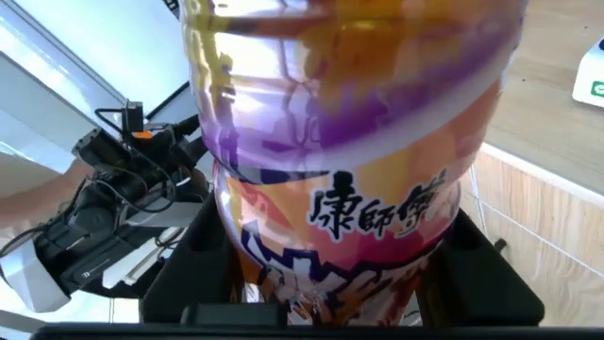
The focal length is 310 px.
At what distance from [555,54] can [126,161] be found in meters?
0.545

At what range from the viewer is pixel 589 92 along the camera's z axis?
0.277 metres

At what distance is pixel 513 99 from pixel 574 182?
0.123 meters

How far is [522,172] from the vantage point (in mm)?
296

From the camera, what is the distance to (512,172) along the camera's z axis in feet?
1.006

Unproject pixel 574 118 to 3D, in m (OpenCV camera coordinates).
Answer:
(0.270, -0.051, 0.300)

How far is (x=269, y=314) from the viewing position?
61 millimetres

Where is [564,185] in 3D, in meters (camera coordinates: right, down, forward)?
(0.232, 0.013, 0.268)

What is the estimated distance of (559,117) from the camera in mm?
308

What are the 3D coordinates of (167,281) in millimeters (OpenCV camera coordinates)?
(-31, 26, 72)

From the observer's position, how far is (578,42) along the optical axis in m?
0.345

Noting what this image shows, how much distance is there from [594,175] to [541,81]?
0.132 metres

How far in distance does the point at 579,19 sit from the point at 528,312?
46.3cm

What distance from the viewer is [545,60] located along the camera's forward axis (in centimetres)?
35.4

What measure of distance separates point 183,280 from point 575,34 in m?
0.483

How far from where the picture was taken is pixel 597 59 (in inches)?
10.36

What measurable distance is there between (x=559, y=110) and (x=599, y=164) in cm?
7.4

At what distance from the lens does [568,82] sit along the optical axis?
1.064 ft
